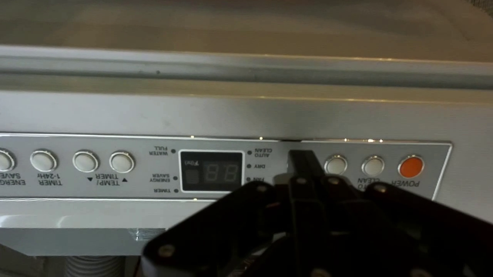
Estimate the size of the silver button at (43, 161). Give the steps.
True size ≈ 1.6 cm
Opposite edges: (30, 161), (56, 161)
Apparent size = 56 − 30 = 26 px
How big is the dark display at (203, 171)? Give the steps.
True size ≈ 4.0 cm
Opposite edges: (181, 171), (242, 171)
Apparent size = 242 − 181 = 61 px
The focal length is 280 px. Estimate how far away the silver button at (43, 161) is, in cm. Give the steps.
Distance = focal length × true size ÷ apparent size = 280 × 1.6 ÷ 26 = 17.2 cm
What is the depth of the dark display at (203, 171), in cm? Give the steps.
Distance = focal length × true size ÷ apparent size = 280 × 4.0 ÷ 61 = 18.4 cm
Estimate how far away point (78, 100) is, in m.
0.165
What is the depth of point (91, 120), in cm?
17.0
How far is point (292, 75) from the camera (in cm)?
17.8
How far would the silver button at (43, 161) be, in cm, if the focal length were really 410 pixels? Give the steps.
Distance = focal length × true size ÷ apparent size = 410 × 1.6 ÷ 26 = 25.2 cm
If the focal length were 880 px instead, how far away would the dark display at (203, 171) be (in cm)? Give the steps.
Distance = focal length × true size ÷ apparent size = 880 × 4.0 ÷ 61 = 57.7 cm
